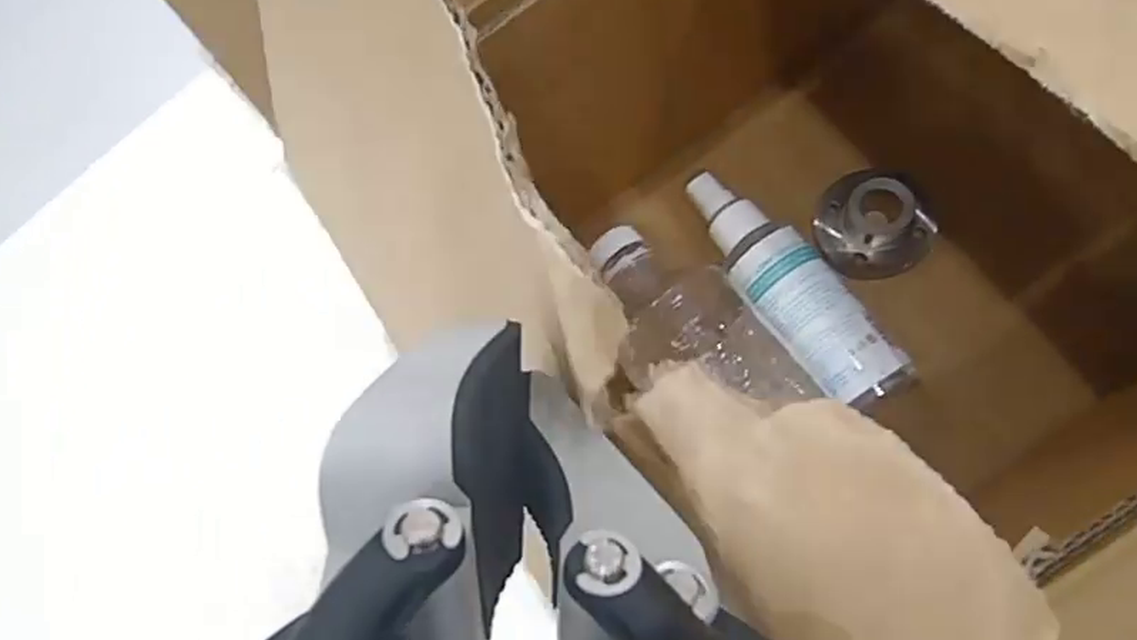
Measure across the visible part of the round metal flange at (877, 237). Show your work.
True size ≈ 5.5 cm
Edge pixels: (839, 180), (901, 274)
Size in the image = sqrt((901 - 839)^2 + (274 - 180)^2) = 113 px
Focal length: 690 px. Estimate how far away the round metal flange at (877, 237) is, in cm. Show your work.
Distance = focal length * true size / size in the image = 690 * 5.5 / 113 = 33.6 cm
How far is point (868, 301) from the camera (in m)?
0.33
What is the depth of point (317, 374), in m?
0.40
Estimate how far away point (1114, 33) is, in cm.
17.5
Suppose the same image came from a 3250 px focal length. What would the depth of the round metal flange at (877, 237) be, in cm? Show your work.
Distance = focal length * true size / size in the image = 3250 * 5.5 / 113 = 158.2 cm
